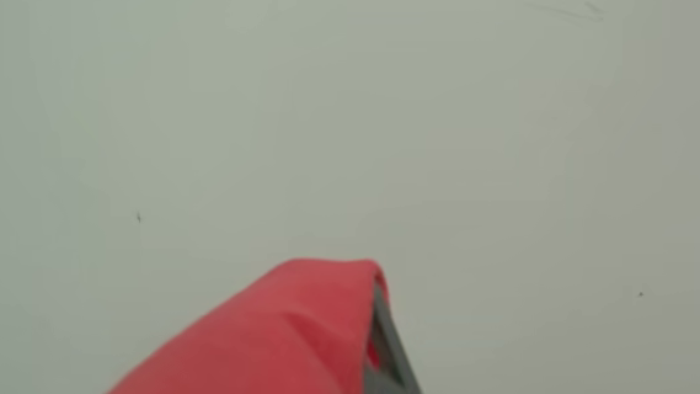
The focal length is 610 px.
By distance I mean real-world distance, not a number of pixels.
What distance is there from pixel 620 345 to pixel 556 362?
7.8 cm

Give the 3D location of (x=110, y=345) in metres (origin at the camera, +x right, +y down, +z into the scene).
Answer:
(-0.240, 0.148, 0.576)

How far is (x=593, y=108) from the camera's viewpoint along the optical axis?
62.6 cm

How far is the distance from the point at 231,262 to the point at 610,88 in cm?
42.7

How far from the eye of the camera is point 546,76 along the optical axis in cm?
61.5

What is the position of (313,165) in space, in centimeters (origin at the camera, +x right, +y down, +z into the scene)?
(-3.8, -3.0, 59.1)

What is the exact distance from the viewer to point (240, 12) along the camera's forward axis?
0.566 m

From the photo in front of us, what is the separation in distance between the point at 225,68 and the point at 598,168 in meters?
0.394

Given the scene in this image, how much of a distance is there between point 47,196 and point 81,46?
141 mm

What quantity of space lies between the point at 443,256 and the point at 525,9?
0.846 ft

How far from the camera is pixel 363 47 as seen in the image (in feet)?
1.922

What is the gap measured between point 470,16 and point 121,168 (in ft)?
1.198

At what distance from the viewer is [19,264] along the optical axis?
555mm

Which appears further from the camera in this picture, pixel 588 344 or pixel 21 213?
pixel 588 344

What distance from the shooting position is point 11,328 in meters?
0.559

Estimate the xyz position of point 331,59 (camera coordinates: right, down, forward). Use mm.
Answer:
(-19, -129, 583)

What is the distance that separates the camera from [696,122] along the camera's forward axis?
0.645 m

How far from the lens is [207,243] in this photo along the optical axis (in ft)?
1.911

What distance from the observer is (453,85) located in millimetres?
602

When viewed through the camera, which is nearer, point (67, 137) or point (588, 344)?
point (67, 137)
